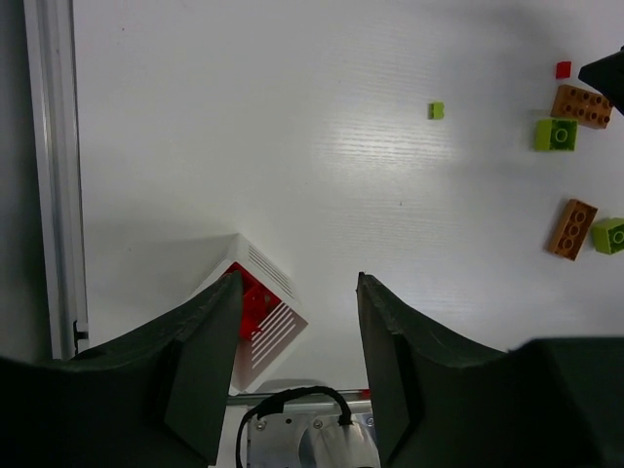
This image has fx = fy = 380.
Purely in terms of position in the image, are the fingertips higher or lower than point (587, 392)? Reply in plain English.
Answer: In the image, the fingertips appear higher than point (587, 392).
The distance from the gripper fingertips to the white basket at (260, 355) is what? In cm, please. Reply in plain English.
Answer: The gap from the gripper tips to the white basket at (260, 355) is around 18.6 cm.
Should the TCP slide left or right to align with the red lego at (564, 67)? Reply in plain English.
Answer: To line up with the red lego at (564, 67), the gripper must shift right.
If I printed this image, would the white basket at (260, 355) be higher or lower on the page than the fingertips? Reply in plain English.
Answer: In the image, the white basket at (260, 355) appears lower than the fingertips.
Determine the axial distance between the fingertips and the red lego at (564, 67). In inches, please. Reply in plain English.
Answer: Only counting the approach direction, the red lego at (564, 67) is forward of the fingertip plane by 11.7 in.
